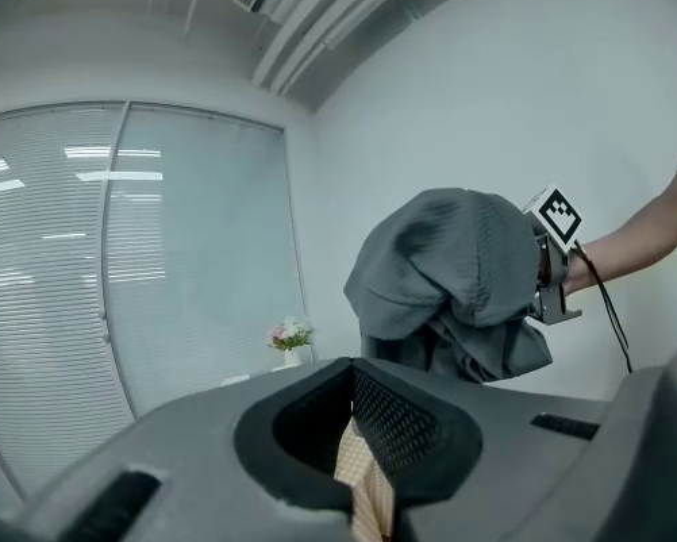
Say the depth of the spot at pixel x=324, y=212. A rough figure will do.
1.49 metres
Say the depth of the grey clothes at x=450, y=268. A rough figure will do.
0.15 metres
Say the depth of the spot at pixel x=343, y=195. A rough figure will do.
1.36 metres
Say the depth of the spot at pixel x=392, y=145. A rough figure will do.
1.08 metres
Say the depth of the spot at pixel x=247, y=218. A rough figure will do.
1.15 metres
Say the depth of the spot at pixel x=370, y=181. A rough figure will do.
1.21 metres
